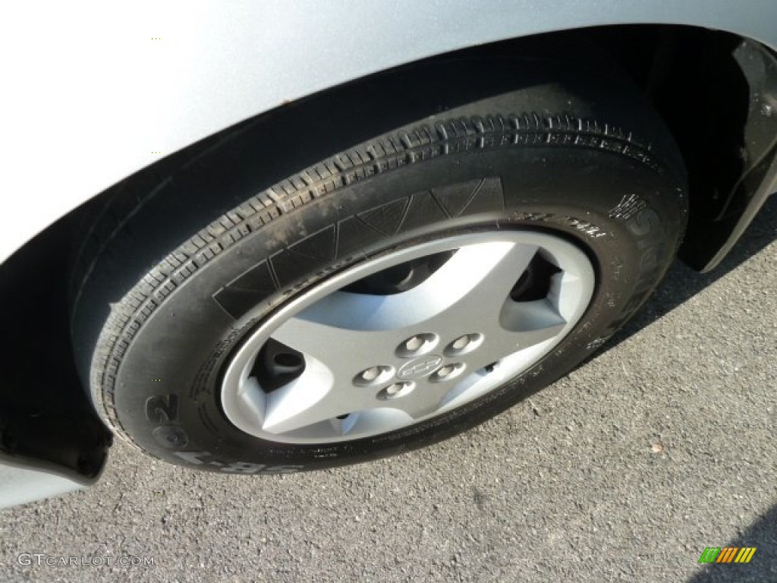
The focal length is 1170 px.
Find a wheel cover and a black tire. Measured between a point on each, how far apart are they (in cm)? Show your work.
Wheel cover: pixel (407, 340), depth ≈ 117.5 cm
Black tire: pixel (348, 226), depth ≈ 101.7 cm
Difference across the image ≈ 11.8 cm
Depth difference = 117.5 − 101.7 = 15.8 cm
Distance = √(difference across the image² + depth difference²) = √(11.8² + 15.8²) = 19.7 cm
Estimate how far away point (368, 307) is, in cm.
113.9
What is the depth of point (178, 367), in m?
1.091
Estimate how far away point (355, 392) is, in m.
1.220
